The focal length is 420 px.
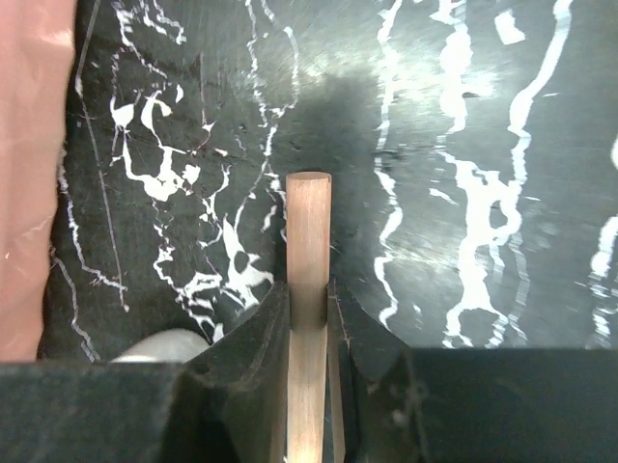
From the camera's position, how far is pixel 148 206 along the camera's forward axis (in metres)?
0.174

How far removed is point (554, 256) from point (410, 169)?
0.070 m

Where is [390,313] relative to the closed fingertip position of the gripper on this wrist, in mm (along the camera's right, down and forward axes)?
(41, 17, 31)

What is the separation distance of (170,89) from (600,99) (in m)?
0.160

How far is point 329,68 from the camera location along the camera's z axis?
155 millimetres

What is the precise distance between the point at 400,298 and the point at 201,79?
0.390 feet

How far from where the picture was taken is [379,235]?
17.1cm

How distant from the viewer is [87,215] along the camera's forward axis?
17.7 centimetres

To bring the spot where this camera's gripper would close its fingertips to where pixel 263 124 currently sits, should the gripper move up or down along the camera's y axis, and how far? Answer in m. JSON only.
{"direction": "up", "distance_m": 0.060}

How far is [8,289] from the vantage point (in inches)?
6.06

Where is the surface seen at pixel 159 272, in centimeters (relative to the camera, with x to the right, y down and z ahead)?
(-6.5, 1.8, 18.2)

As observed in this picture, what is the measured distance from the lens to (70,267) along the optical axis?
0.604ft

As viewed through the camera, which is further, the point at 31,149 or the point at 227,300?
the point at 227,300

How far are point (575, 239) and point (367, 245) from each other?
8.4 cm

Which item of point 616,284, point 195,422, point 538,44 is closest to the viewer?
point 195,422

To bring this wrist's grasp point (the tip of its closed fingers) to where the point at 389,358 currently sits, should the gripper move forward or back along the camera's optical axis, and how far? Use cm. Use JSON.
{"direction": "back", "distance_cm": 7.2}

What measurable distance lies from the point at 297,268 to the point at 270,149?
0.050 meters

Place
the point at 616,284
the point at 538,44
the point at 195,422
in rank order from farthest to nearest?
the point at 616,284, the point at 538,44, the point at 195,422

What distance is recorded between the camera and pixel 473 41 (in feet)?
0.489

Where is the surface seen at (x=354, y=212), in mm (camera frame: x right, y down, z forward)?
(19, -8, 169)

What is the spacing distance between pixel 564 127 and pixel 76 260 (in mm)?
206

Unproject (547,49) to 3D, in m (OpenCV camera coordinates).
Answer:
(0.086, -0.065, 0.148)

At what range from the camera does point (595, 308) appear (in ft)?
0.569

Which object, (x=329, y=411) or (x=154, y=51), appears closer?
(x=154, y=51)

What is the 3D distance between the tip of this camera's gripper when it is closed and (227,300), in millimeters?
47

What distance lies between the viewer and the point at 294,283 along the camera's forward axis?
0.146 meters
